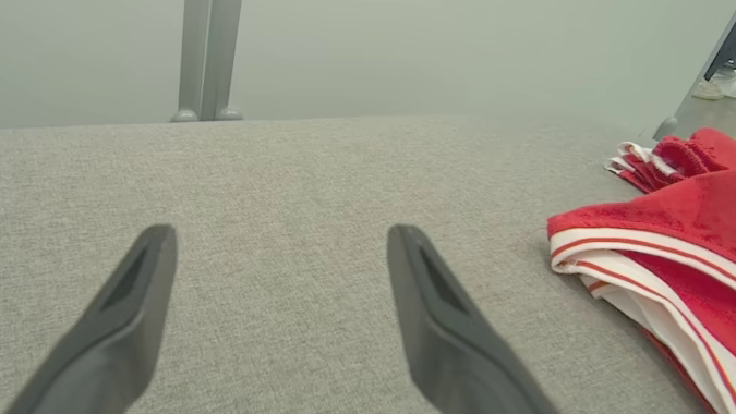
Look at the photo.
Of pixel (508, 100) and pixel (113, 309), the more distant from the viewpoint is pixel (508, 100).
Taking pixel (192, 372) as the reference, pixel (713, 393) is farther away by 69 millimetres.
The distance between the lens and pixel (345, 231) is 313 millimetres.
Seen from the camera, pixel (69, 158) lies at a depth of 313 millimetres.
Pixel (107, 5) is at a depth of 567 millimetres.
